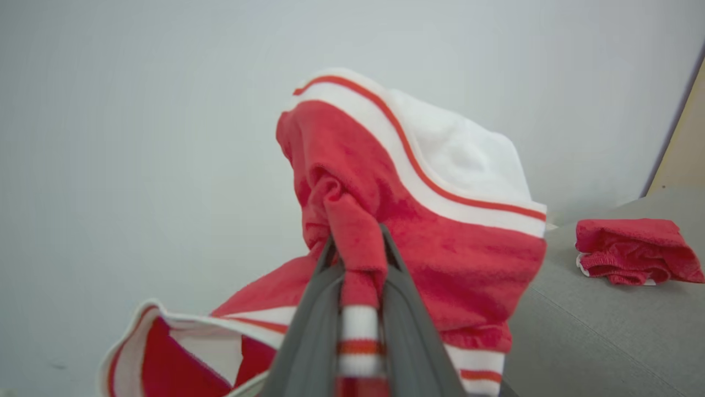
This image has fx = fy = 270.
At what distance from the camera does the held red garment seen at x=440, y=248 appear in mm?
About 119 mm
If I'm looking through this camera, how far away is the point at x=171, y=294 in mm?
About 569 mm
What's the distance to the point at x=616, y=151 from the camera position in mm?
About 1034 mm
Give the depth of the point at x=184, y=90 relative to the camera. (Unit: mm)
About 435 mm
